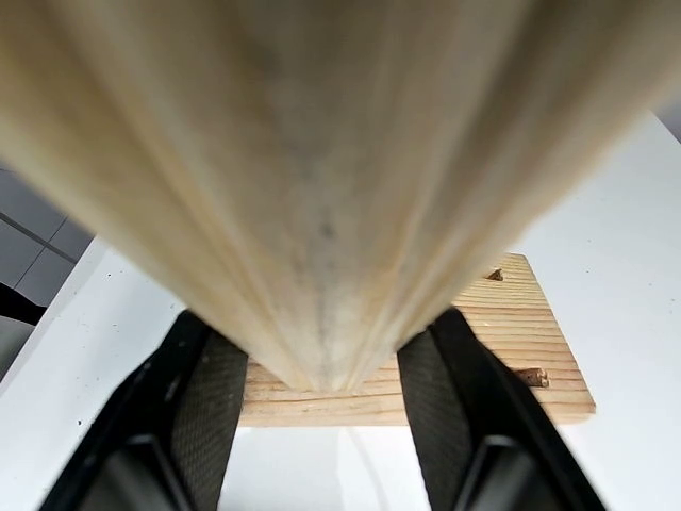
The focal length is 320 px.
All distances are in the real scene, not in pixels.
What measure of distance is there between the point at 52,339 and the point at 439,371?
0.236 m

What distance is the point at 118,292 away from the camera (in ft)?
0.716

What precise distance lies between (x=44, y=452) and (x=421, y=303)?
0.216 m

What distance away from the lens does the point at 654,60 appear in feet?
0.180

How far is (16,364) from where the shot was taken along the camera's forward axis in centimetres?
18.6

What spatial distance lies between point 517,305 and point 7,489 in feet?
0.880

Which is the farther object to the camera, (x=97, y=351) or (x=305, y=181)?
(x=97, y=351)

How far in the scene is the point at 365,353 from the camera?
0.235 ft

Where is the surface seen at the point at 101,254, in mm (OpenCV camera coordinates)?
(-167, -14, 232)

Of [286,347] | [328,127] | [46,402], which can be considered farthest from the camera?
[46,402]

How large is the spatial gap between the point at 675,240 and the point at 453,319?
1.371 feet

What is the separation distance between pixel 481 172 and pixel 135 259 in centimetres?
6.5

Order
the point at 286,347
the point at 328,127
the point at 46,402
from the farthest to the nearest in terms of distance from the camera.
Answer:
the point at 46,402 > the point at 286,347 > the point at 328,127

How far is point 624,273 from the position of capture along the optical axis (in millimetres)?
291

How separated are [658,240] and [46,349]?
52.1cm

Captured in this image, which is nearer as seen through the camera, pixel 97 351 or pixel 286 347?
pixel 286 347

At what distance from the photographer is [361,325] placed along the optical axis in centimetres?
6.4

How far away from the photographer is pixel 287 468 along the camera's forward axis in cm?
17.1

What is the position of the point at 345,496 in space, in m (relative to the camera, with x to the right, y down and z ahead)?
(0.005, 0.111, 0.163)

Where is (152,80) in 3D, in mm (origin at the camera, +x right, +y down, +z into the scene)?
(-26, -28, 47)

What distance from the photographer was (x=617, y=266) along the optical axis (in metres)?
0.294

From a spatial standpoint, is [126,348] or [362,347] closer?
[362,347]

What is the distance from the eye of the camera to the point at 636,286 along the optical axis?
0.934 ft
